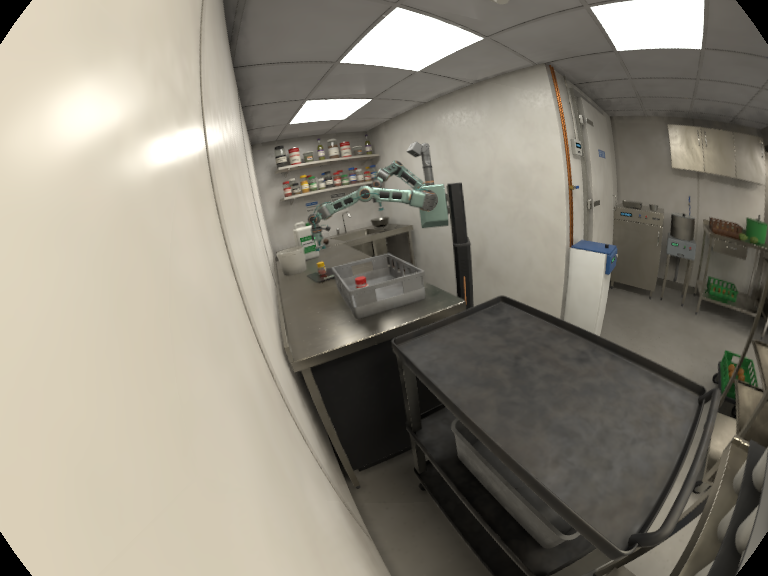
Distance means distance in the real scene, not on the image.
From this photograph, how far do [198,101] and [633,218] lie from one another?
11.407ft

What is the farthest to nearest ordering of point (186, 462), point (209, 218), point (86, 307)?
1. point (209, 218)
2. point (186, 462)
3. point (86, 307)

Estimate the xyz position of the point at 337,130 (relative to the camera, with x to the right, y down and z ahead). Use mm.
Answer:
(-553, -1872, 2857)

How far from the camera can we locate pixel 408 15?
2.516 ft

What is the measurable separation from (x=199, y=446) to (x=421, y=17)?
1.482m

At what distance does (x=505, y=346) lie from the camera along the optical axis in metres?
0.725

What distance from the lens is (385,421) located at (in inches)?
46.36

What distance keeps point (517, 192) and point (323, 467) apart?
206.1cm

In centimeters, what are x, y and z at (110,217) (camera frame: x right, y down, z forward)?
(-13.0, -3.4, 8.0)

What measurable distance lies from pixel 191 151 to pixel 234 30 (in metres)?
1.000

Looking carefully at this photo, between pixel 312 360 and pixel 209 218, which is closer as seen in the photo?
pixel 209 218

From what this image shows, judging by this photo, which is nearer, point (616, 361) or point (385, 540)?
point (616, 361)

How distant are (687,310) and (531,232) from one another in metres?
2.332

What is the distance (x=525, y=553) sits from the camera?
405mm

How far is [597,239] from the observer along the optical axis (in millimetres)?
1904

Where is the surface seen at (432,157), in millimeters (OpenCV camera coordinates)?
(470, -1263, 2421)

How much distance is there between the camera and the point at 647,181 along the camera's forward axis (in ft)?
6.791

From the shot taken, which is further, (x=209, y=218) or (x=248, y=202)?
(x=248, y=202)

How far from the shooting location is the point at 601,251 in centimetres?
142.0

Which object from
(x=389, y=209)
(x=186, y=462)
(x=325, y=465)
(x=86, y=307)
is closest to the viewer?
(x=86, y=307)

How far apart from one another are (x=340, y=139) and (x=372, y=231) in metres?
1.246

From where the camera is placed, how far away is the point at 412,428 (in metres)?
0.917

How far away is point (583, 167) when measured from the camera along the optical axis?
1.611m
